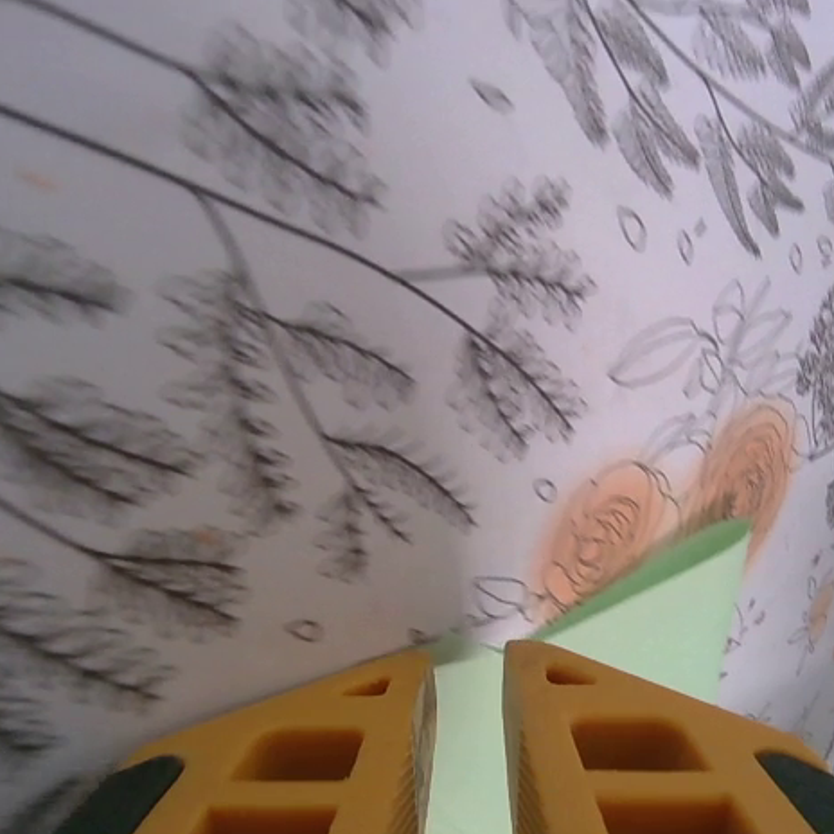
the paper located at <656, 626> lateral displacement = 4 cm to the right
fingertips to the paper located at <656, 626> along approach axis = 3 cm
